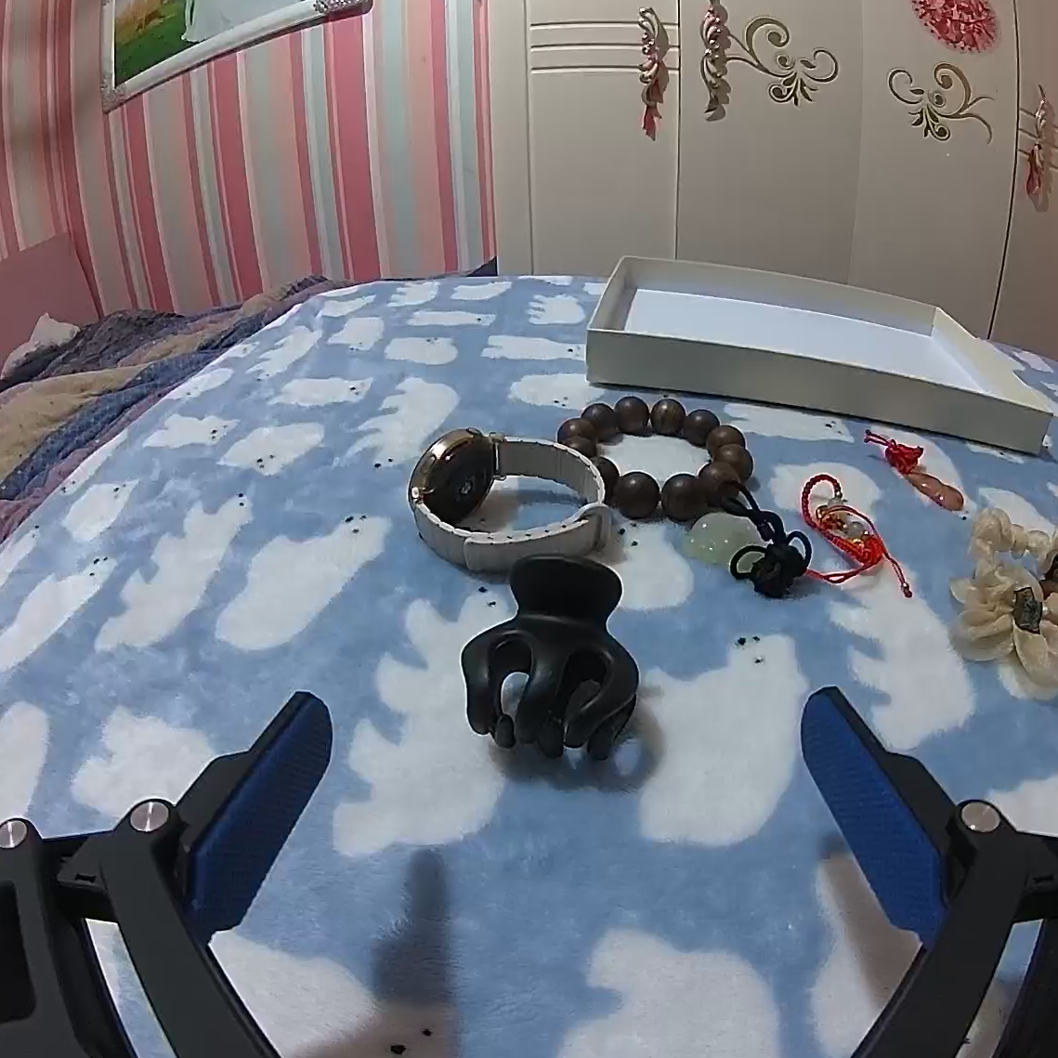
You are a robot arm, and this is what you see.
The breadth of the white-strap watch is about 8 cm.
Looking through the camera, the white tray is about 32 cm away.
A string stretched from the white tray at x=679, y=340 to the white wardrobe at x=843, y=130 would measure 107 cm.
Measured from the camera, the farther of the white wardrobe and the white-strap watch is the white wardrobe.
